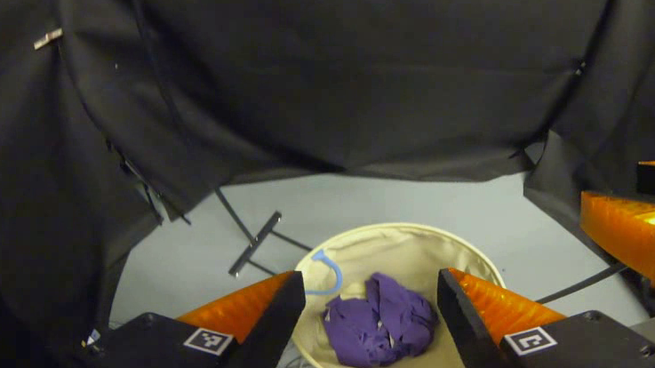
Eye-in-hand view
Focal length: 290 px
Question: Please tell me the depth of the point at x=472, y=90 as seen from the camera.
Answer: 63.2 cm

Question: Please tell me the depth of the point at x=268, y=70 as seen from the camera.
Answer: 63.2 cm

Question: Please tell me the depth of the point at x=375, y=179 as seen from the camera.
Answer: 106.7 cm

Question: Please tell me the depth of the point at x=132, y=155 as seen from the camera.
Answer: 86.0 cm

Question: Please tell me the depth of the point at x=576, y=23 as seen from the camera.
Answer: 42.1 cm

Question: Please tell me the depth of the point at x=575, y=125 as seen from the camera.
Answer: 73.3 cm

